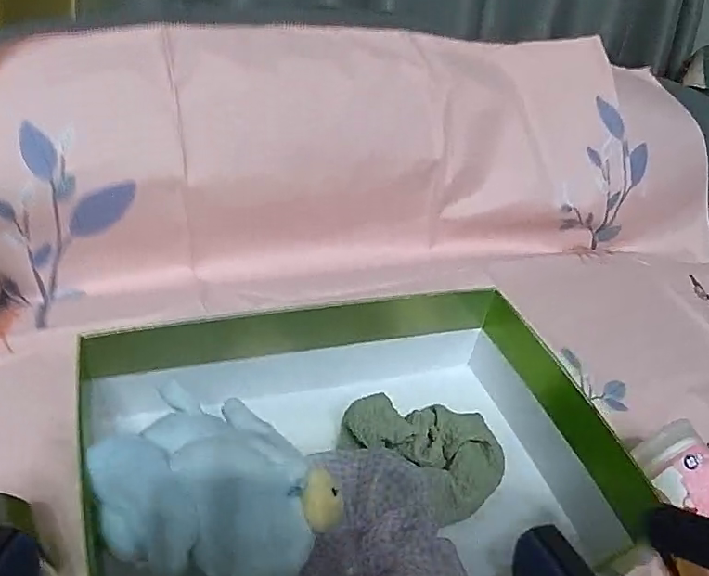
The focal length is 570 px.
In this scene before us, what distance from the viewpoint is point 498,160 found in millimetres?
562

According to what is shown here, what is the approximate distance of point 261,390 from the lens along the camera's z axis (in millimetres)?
345

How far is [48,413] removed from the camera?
30.6 centimetres

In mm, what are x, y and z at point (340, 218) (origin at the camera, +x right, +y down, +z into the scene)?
(-12, -63, 514)

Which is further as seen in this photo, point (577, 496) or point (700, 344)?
point (700, 344)

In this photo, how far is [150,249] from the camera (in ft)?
1.49

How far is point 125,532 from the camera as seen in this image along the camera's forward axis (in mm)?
193

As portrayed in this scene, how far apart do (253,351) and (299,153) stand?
213 millimetres

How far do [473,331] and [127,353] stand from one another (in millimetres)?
229

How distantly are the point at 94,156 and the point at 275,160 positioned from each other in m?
0.15

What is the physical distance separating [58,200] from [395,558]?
1.160 ft

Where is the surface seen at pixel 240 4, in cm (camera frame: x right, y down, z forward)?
(-16.2, -45.2, 80.6)

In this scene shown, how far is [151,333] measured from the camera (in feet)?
0.95

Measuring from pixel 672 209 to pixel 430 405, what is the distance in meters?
0.53

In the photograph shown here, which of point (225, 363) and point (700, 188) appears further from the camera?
point (700, 188)

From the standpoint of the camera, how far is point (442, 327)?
14.78 inches

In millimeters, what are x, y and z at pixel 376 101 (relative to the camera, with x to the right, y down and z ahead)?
(23, -169, 498)

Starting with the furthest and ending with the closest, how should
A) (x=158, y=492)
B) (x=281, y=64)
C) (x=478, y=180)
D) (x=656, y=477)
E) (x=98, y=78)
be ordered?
1. (x=478, y=180)
2. (x=281, y=64)
3. (x=98, y=78)
4. (x=656, y=477)
5. (x=158, y=492)

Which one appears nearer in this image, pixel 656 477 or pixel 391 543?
pixel 391 543

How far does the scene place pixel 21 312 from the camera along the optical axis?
384 mm

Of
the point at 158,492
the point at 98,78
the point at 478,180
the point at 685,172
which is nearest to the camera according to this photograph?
the point at 158,492

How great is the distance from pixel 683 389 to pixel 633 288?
155 mm

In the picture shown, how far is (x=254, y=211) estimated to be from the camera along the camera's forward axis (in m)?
0.47
